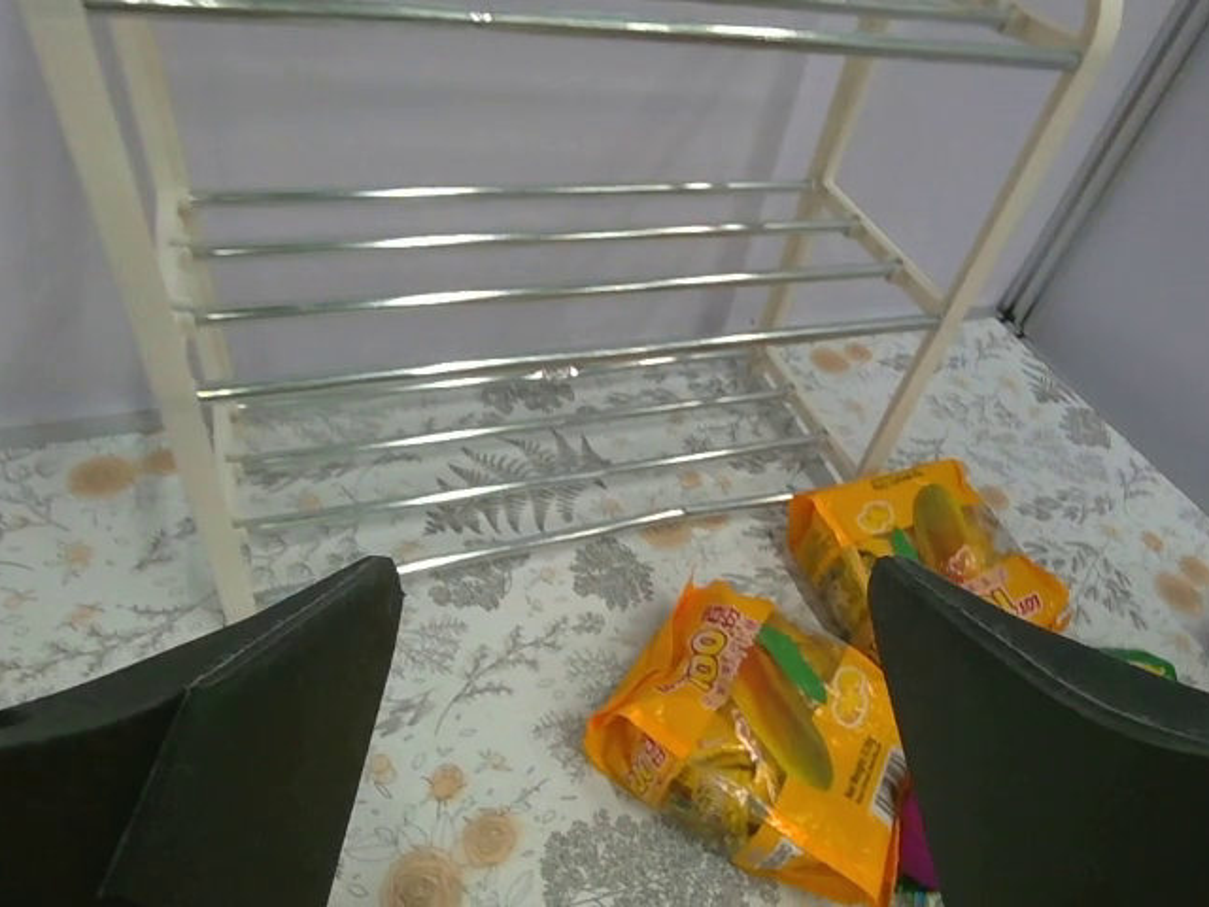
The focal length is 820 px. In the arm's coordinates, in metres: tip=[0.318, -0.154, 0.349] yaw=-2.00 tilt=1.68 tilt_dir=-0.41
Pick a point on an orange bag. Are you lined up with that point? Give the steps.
Orange bag: pixel (743, 728)
Going straight down, the gripper lands: below the picture
Error right in the picture ≈ 0.102 m
Error up in the picture ≈ 0.115 m
Picture right, in the arm's axes = (cos(yaw), sin(yaw)) = (cos(-2.00), sin(-2.00)) = (-0.416, -0.909)
Picture up, in the arm's axes = (-sin(yaw), cos(yaw)) = (0.909, -0.416)
Move = error right × picture right + error up × picture up = 0.102 × (-0.416, -0.909) + 0.115 × (0.909, -0.416) = (0.062, -0.141) m
New position = tip + move = (0.318, -0.154) + (0.062, -0.141) = (0.380, -0.295) m
Length of the move = √(0.062² + (-0.141)²) = 0.154 m
Lined up (within 0.02 m)? 0.154 ≥ 0.02, so no
